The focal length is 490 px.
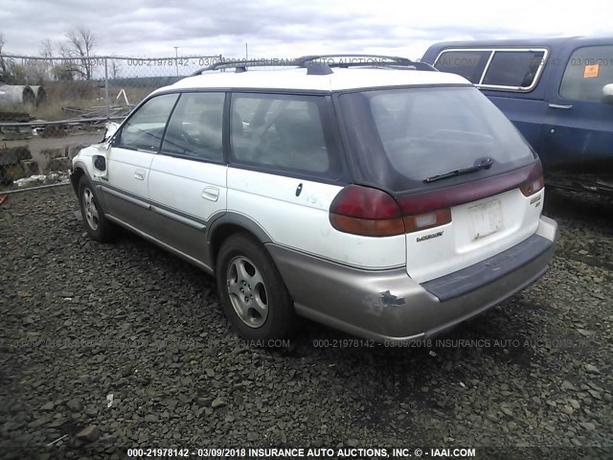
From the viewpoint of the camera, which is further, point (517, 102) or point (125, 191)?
point (517, 102)

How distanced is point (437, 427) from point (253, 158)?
1807 mm

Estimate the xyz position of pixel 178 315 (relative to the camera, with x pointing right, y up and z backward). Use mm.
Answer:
(-933, -625, -3574)

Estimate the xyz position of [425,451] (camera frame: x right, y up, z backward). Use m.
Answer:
(0.56, -1.04, -2.30)

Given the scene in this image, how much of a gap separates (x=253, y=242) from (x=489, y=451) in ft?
5.38

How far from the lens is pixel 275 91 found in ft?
9.56

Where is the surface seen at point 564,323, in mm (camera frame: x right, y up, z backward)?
(1791, -648, -3398)

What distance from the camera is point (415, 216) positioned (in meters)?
2.37

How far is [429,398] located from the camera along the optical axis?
2.66 m

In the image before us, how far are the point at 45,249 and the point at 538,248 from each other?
14.6 feet

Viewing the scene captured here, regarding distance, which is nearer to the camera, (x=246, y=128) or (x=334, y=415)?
(x=334, y=415)

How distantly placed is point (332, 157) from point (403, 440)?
1435mm

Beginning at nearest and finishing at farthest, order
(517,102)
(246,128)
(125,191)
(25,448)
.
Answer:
(25,448) → (246,128) → (125,191) → (517,102)

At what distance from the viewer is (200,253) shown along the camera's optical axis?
3424 millimetres

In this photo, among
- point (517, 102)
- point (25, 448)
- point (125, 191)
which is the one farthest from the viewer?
point (517, 102)

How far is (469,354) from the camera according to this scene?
120 inches

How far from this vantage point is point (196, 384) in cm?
280

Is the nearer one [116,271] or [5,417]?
[5,417]

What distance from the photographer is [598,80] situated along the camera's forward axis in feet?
16.4

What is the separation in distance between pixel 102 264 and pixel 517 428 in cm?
367

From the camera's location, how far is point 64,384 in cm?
282

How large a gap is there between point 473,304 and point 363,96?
1234 mm

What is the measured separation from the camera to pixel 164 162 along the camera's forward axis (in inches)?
144
